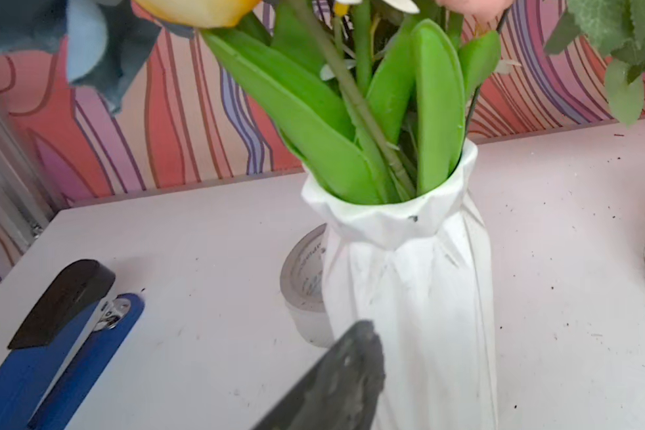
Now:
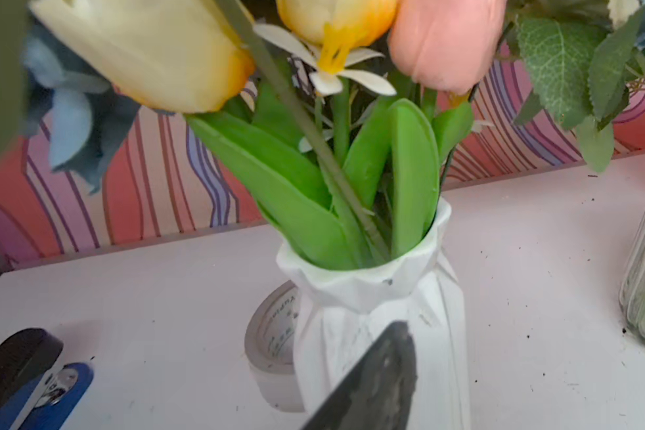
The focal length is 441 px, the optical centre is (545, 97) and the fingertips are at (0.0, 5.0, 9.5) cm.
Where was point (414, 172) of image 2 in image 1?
[439, 104]
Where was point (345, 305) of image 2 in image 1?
[371, 241]
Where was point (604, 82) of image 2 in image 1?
out of view
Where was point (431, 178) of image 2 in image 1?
[457, 114]
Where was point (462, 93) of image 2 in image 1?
[490, 19]
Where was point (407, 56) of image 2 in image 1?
out of view
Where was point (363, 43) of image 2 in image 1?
out of view
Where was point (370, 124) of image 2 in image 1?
[392, 53]
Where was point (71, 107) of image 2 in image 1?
[84, 17]
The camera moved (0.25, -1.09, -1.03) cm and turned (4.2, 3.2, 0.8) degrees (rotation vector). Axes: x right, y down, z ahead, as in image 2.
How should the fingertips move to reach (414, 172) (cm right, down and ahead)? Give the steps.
Same point in image 1: (439, 104)
Lens distortion: small, but non-square pixels can throw off triangulation
Estimated depth ≈ 15.3 cm
Right of the camera ≈ -4.6 cm
Down from the camera ≈ 2.4 cm
Offset = (right, down, depth) - fingertips = (-4.6, 2.4, 15.3) - (0.0, 5.0, 9.5) = (-4.6, -2.6, 5.8) cm
If I closed now, would that point be between the fingertips? no
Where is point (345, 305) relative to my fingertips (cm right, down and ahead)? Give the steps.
Same point in image 1: (371, 241)
Lens distortion: small, but non-square pixels can throw off triangulation
Estimated depth ≈ 17.3 cm
Right of the camera ≈ -7.8 cm
Down from the camera ≈ 7.7 cm
Offset = (right, down, depth) - fingertips = (-7.8, 7.7, 17.3) - (0.0, 5.0, 9.5) = (-7.8, 2.7, 7.8) cm
If I closed now, would that point be between the fingertips? no
